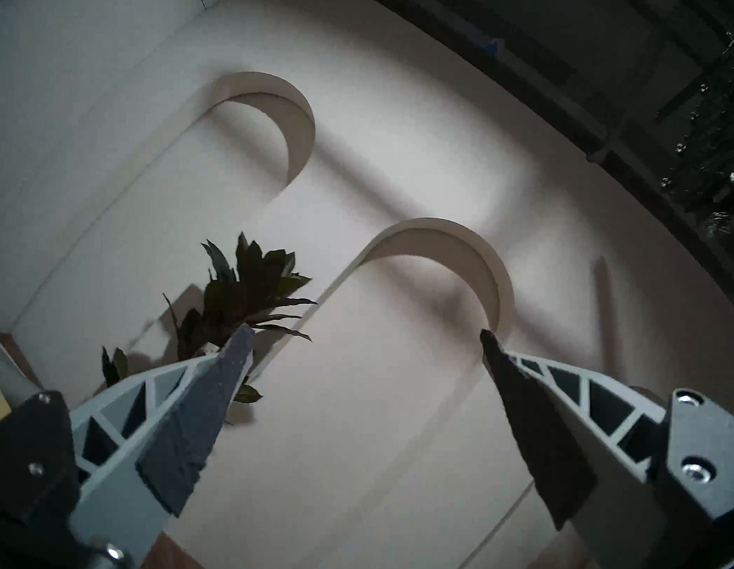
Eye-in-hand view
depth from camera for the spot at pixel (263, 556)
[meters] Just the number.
1.57
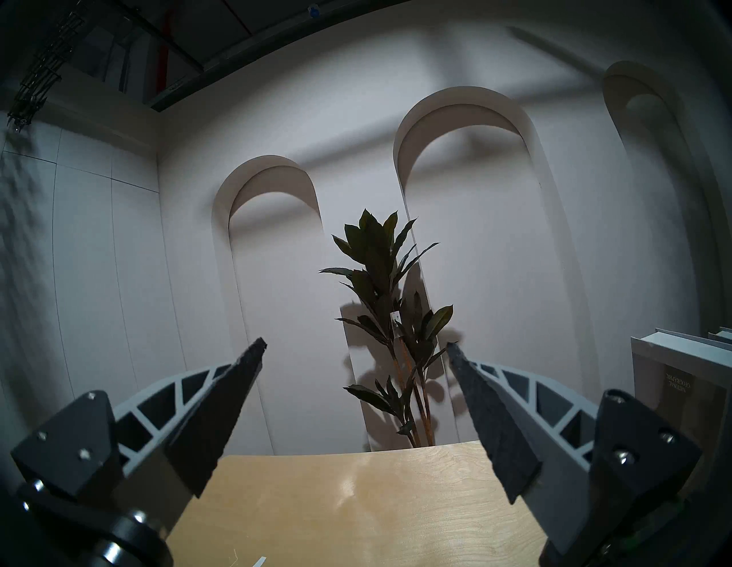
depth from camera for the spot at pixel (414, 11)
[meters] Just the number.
1.51
